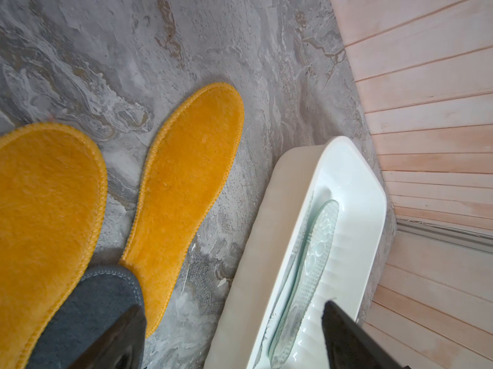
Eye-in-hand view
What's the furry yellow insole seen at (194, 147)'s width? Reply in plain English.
The furry yellow insole seen at (194, 147) is roughly 6.1cm across.
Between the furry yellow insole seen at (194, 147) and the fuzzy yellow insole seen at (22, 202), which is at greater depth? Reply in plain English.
From the camera's viewpoint, the farther of the furry yellow insole seen at (194, 147) and the fuzzy yellow insole seen at (22, 202) is the furry yellow insole.
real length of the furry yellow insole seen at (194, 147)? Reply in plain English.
End to end, the furry yellow insole seen at (194, 147) spans about 17.5cm.
